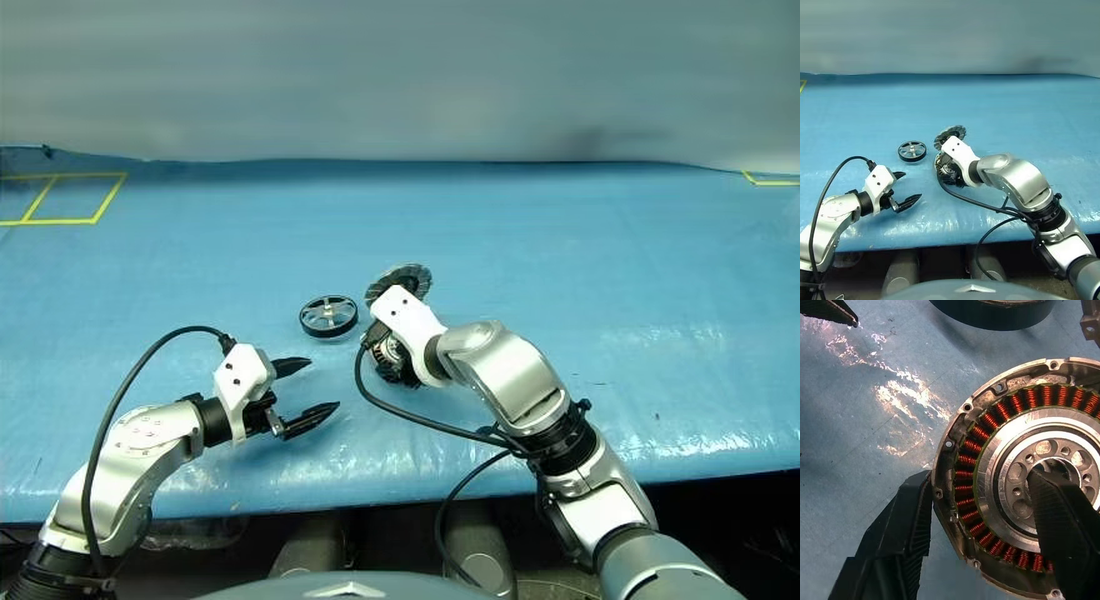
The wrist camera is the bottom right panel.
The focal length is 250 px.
### How far back from the lens is point column 1022, row 520? (Unit: metres) Digits only.
0.103

### Tell me how far into the scene point column 982, row 529 sits, measured from the camera. (Unit: metres) Digits only.
0.105

### Looking at this photo, what's the depth of the housing near column 1008, row 471? (Unit: metres) Digits only.
0.102

### Let me know the depth of point column 919, row 358. (Unit: metres) Digits only.
0.154

### At what distance from the camera does point column 940, row 561 appear? (Unit: metres) Digits only.
0.126

### Tell me how far it is between the housing near column 1008, row 471 and point column 1022, row 520. (Unit: metres) Digits only.
0.022

